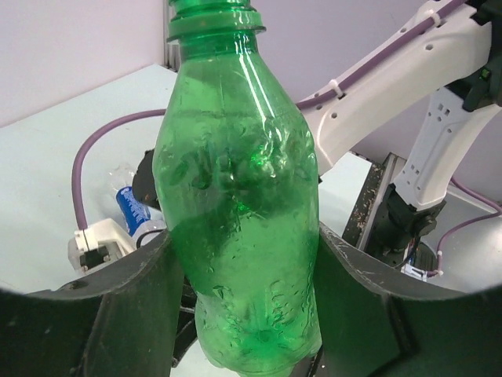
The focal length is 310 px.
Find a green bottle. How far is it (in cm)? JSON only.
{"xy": [239, 204], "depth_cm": 9.8}
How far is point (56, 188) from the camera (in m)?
0.544
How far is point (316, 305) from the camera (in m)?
0.132
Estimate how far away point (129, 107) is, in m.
0.749
